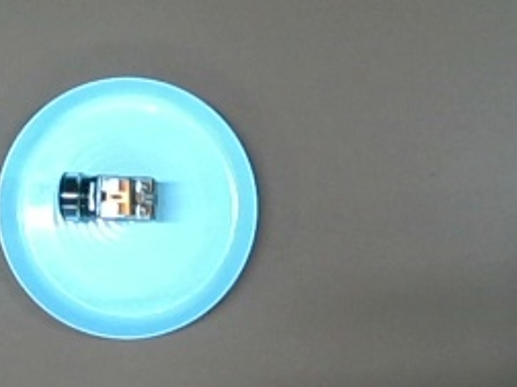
Determine whether the light blue plate at (128,281) is wider than 30 centimetres.
no
So how far away from us is the light blue plate at (128,281) in this picture? Roughly is fine. Reply in plain English.
Seen from the camera, the light blue plate at (128,281) lies at a depth of 58 centimetres.
